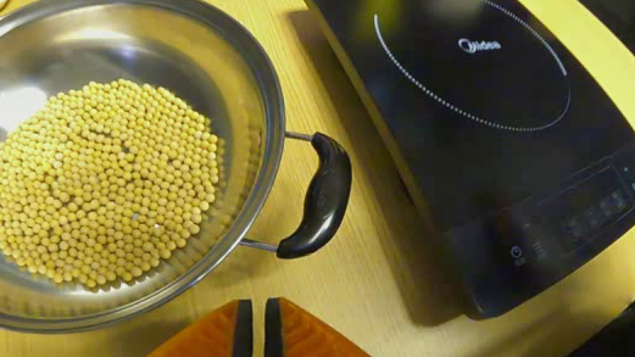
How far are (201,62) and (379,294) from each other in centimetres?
22.7

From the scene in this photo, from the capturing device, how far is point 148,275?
21.2cm

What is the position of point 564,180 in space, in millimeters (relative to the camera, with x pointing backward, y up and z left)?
(-263, -10, -195)

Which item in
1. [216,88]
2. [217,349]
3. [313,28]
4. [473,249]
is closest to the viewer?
[217,349]

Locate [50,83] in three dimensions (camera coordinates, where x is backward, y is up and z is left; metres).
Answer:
(-0.253, 0.082, 0.214)

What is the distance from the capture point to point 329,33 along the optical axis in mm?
303

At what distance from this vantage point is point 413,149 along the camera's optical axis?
0.25 m

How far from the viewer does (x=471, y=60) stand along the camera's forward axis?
0.31m

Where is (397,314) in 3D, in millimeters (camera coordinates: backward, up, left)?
(-247, -105, -56)

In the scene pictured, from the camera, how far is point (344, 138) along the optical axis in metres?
0.31

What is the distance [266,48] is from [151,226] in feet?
0.73

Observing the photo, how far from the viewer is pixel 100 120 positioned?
256mm

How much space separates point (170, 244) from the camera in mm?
226

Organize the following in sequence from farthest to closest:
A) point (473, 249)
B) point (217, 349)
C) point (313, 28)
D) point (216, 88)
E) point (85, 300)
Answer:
point (313, 28) > point (216, 88) > point (473, 249) > point (85, 300) > point (217, 349)

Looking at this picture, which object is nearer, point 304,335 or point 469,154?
point 304,335

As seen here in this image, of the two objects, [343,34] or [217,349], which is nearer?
[217,349]

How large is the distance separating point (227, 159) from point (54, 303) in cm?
15.5

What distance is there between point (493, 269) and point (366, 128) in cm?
16.5

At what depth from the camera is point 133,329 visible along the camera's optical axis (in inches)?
8.24

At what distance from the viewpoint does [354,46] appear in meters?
0.29

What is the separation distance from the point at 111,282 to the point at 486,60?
0.35 metres

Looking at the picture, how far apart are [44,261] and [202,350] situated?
16.7 centimetres

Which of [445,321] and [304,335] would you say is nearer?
[304,335]
